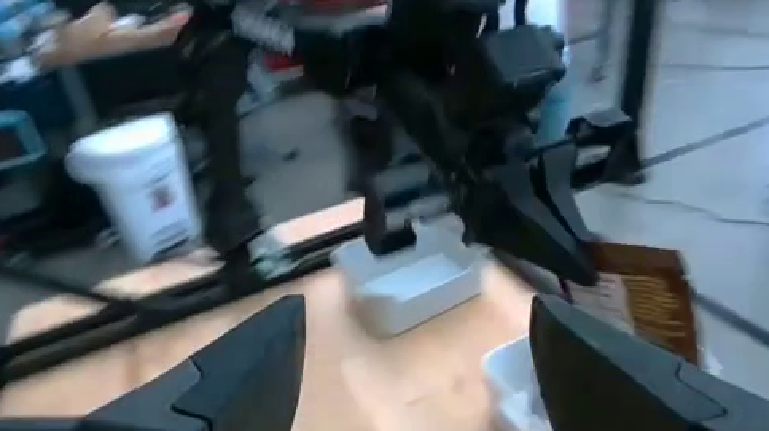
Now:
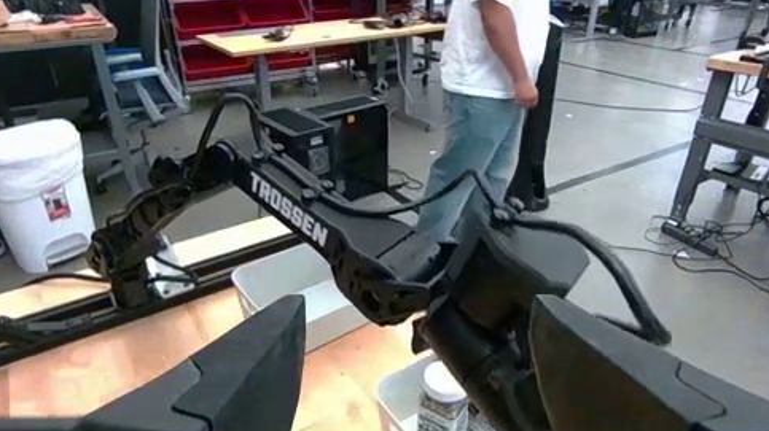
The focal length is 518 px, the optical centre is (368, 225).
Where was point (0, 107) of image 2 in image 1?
[112, 106]
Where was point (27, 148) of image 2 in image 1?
[133, 145]
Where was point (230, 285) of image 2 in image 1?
[329, 264]
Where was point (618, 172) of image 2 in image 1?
[729, 139]
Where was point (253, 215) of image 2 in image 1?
[340, 199]
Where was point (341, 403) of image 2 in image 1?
[447, 377]
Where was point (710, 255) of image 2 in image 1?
out of view
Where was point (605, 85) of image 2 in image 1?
[714, 43]
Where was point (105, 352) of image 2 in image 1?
[220, 327]
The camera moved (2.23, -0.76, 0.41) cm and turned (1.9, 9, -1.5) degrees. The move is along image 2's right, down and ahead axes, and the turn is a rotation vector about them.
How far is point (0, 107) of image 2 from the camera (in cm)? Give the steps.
Match in image 1: (112, 106)
Lens distortion: small
Without the rotation = (112, 106) rotated by (-1.9, -9, 1.5) degrees = (7, 105)
Shift in x = 7 - 0 = 7 px, too small to triangulate
Depth by eye ≈ 236.3 cm
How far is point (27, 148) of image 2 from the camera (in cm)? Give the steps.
Match in image 1: (133, 145)
Lens distortion: small
Without the rotation = (133, 145) rotated by (-1.9, -9, 1.5) degrees = (30, 148)
Shift in x = 30 - 27 = 3 px, too small to triangulate
Depth by eye ≈ 209.6 cm
